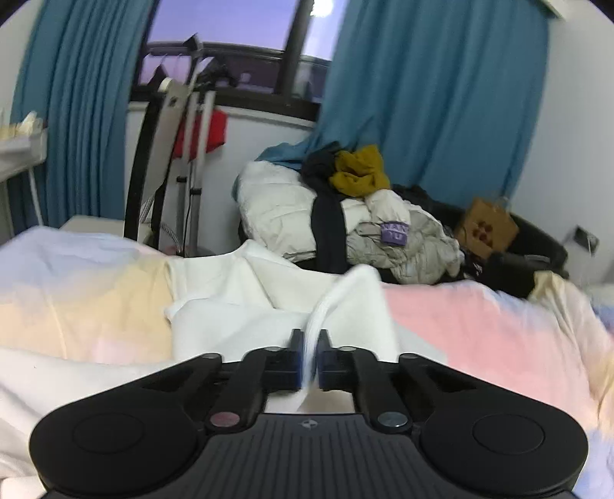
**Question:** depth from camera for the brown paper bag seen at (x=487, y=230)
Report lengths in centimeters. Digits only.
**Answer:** 133.4

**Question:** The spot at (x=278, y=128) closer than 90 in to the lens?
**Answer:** yep

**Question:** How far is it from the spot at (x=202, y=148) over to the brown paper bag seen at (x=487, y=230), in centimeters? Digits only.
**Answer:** 146.3

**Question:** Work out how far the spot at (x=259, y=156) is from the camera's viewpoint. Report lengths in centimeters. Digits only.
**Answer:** 129.7

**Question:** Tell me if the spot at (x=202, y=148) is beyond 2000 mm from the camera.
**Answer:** nope

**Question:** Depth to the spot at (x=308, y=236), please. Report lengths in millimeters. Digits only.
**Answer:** 945

